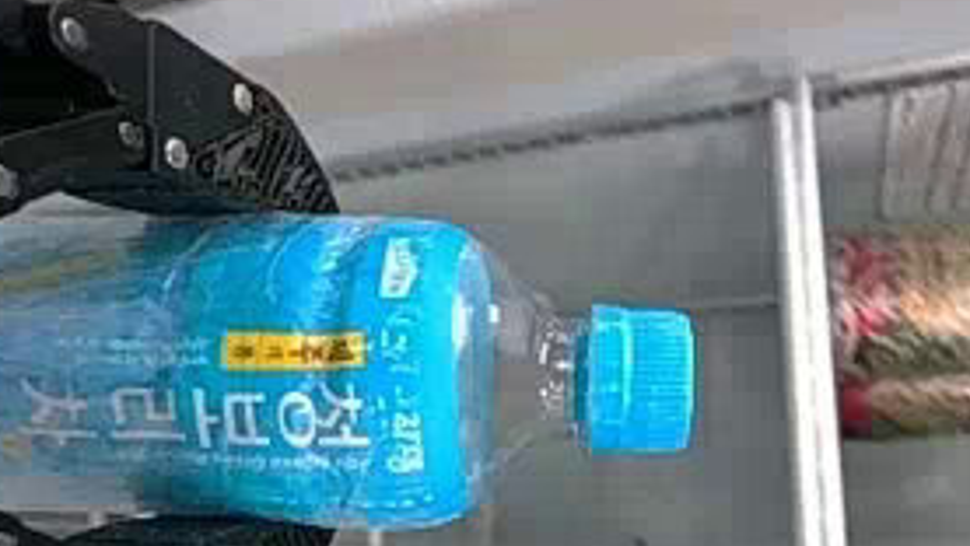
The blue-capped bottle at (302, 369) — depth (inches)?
5.3 in, roughly.
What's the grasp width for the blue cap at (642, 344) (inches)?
Something like 0.9 in.
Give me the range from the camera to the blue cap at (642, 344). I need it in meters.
It's roughly 0.160 m from the lens.
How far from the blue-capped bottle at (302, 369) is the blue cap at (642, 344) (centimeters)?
That's roughly 6.7 cm.
